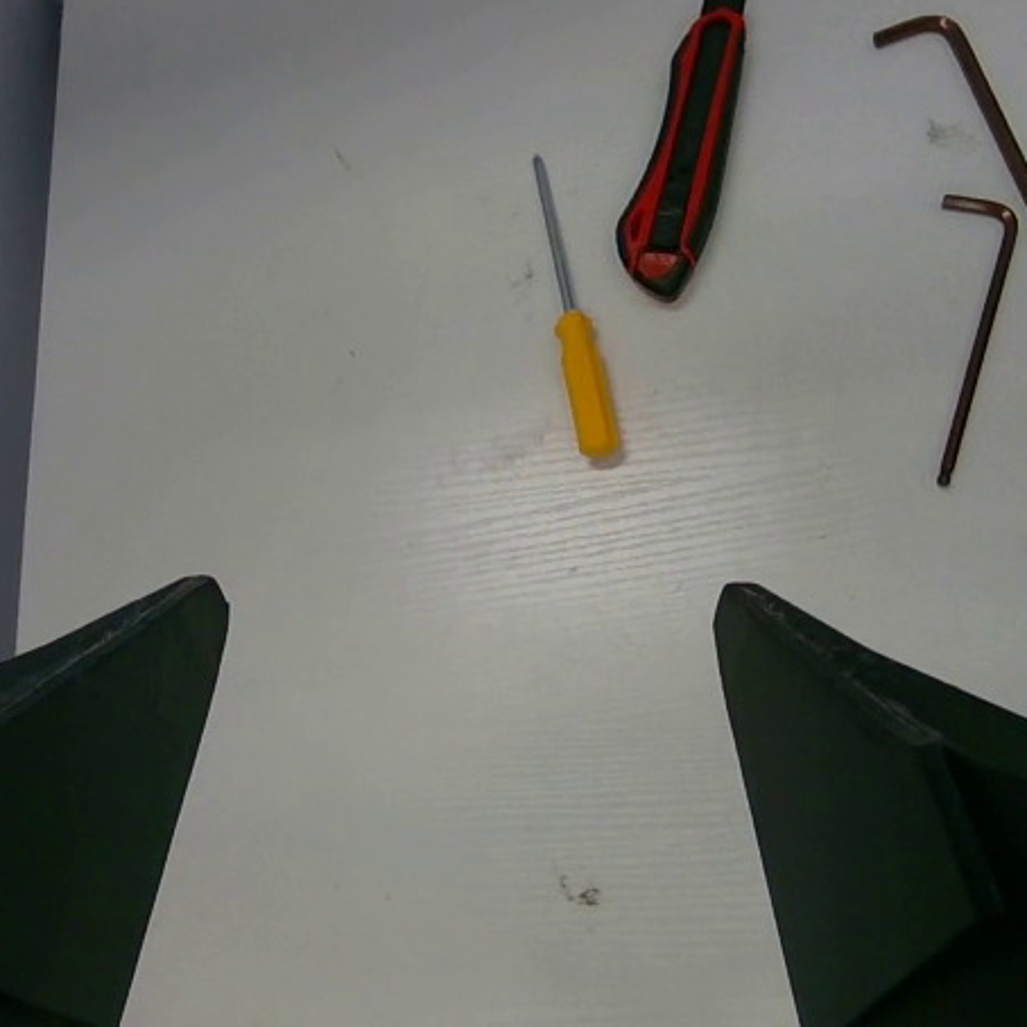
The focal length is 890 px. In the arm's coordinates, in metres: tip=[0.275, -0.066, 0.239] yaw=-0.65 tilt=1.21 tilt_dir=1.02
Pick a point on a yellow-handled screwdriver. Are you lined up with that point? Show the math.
Yellow-handled screwdriver: pixel (587, 383)
Going straight down, the gripper lands at: (630, 706)
Error right in the picture ≈ -0.011 m
Error up in the picture ≈ 0.135 m
Picture right, in the arm's axes = (cos(yaw), sin(yaw)) = (cos(-0.65), sin(-0.65)) = (0.796, -0.605)
Picture up, in the arm's axes = (-sin(yaw), cos(yaw)) = (0.605, 0.796)
Move = error right × picture right + error up × picture up = -0.011 × (0.796, -0.605) + 0.135 × (0.605, 0.796) = (0.073, 0.114) m
New position = tip + move = (0.275, -0.066) + (0.073, 0.114) = (0.348, 0.048) m
Distance to move = √(0.073² + 0.114²) = 0.135 m
Lined up (within 0.02 m)? 0.135 ≥ 0.02, so no
